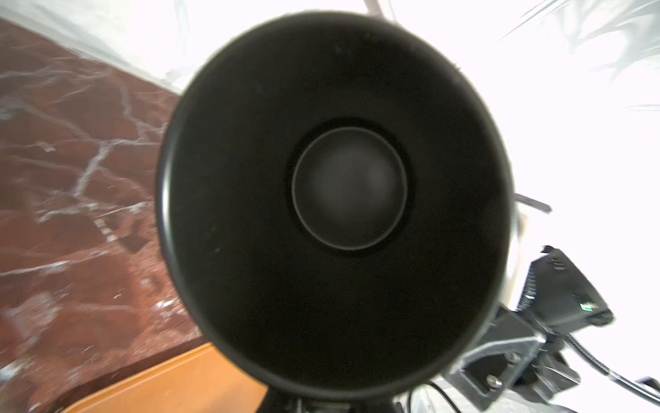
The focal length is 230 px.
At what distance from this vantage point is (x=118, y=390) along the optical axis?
219 mm

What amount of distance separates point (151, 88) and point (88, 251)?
10.84 inches

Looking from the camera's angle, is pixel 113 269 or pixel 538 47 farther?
pixel 538 47

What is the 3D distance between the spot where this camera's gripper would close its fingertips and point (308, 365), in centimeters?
3.2

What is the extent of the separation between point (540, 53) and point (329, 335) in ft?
3.077

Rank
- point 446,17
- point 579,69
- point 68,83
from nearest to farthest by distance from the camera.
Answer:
point 68,83 → point 446,17 → point 579,69

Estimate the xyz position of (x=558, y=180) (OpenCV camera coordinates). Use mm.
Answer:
(619, -62, 622)

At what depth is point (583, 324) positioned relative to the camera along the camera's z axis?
213mm

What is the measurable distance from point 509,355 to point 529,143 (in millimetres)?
716

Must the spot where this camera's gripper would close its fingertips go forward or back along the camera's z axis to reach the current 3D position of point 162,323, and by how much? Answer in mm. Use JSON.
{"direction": "forward", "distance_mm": 177}

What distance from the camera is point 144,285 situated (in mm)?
272

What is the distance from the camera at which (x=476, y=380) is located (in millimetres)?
162

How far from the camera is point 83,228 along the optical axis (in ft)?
0.820

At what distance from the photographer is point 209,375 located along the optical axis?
0.285m

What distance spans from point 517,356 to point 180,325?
1.113 feet

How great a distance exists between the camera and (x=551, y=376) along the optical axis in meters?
0.237

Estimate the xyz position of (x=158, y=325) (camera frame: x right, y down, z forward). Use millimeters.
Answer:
(-197, 129, 267)

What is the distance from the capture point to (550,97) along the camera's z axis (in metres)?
0.637

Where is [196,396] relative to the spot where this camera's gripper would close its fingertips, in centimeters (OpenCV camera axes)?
(-15.2, 15.4, 17.1)

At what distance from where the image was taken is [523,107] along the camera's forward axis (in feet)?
2.181

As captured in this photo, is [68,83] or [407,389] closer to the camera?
[407,389]

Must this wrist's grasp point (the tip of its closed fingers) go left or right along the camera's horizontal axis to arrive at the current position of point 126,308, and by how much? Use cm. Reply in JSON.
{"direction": "left", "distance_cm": 21.9}

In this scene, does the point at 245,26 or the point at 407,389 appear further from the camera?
the point at 245,26

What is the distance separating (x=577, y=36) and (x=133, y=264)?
1070 mm

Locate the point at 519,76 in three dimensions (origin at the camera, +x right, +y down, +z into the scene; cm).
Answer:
(55.4, -35.1, 67.3)

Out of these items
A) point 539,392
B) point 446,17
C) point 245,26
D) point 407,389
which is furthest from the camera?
point 446,17

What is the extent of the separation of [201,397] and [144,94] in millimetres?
418
